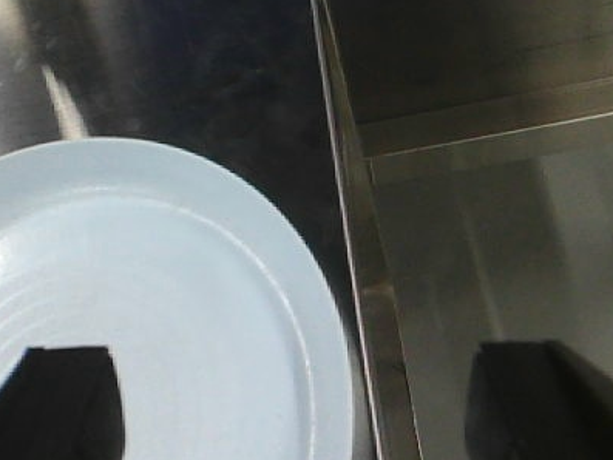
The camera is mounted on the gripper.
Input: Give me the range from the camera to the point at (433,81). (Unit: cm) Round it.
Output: Somewhere near 75 cm.
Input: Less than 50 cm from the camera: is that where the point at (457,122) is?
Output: Nope.
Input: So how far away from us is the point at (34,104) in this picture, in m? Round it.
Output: It's roughly 0.30 m from the lens.
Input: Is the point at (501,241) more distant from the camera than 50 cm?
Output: Yep.
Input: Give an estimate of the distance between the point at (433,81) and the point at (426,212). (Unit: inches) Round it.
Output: Close to 15 in.
